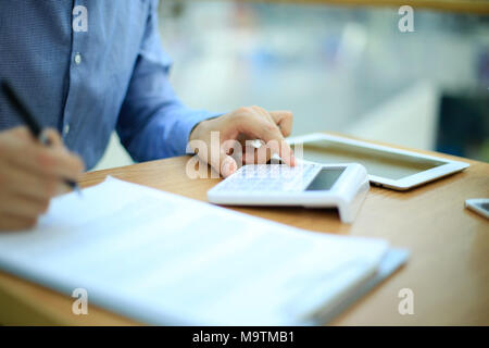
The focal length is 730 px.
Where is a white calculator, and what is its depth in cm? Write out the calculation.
Location: (296, 187)
Opposite edges: (210, 189), (368, 187)
Apparent size = sqrt((368 - 210)^2 + (189 - 187)^2) = 158 px
Actual size: about 16.5 cm
Depth = focal length * actual size / apparent size = 730 * 16.5 / 158 = 76.2 cm
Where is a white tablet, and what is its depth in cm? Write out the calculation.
Location: (377, 161)
Opposite edges: (288, 141), (462, 170)
Apparent size = sqrt((462 - 288)^2 + (170 - 141)^2) = 176 px
Actual size: about 21.5 cm
Depth = focal length * actual size / apparent size = 730 * 21.5 / 176 = 89.2 cm
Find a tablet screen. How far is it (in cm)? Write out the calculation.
Location: (367, 159)
Opposite edges: (303, 148), (444, 163)
Apparent size = sqrt((444 - 303)^2 + (163 - 148)^2) = 142 px
Actual size: about 17.5 cm
Depth = focal length * actual size / apparent size = 730 * 17.5 / 142 = 90.0 cm
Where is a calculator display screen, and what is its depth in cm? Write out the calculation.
Location: (325, 179)
Opposite edges: (306, 190), (343, 169)
Apparent size = sqrt((343 - 306)^2 + (190 - 169)^2) = 43 px
Actual size: about 4.5 cm
Depth = focal length * actual size / apparent size = 730 * 4.5 / 43 = 76.4 cm
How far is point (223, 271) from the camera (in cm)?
60.7
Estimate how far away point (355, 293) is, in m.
0.611
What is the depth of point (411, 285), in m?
0.630
